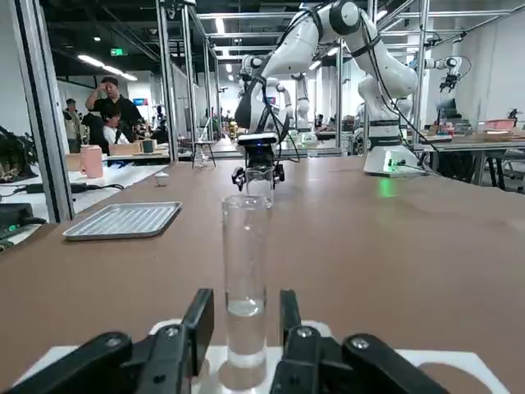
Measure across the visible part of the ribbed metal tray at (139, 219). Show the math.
Actual size ≈ 20.7 cm
Edges: (78, 223), (173, 218)
Apparent size = √((173 - 78)² + (223 - 218)²) = 95 px
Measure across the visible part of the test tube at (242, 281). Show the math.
Actual size ≈ 1.8 cm
Edges: (225, 281), (265, 281)
Apparent size = 265 - 225 = 40 px
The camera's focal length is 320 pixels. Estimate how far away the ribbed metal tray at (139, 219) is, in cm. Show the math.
Distance = focal length · actual size / apparent size = 320 · 20.7 / 95 = 69.7 cm
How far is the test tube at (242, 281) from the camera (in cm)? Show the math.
Distance = focal length · actual size / apparent size = 320 · 1.8 / 40 = 14.4 cm
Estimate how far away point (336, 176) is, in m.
1.241
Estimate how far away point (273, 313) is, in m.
0.360
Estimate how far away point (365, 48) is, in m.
1.060
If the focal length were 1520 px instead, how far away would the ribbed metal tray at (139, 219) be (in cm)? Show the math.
Distance = focal length · actual size / apparent size = 1520 · 20.7 / 95 = 331.2 cm
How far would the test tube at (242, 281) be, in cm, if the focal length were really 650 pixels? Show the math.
Distance = focal length · actual size / apparent size = 650 · 1.8 / 40 = 29.2 cm
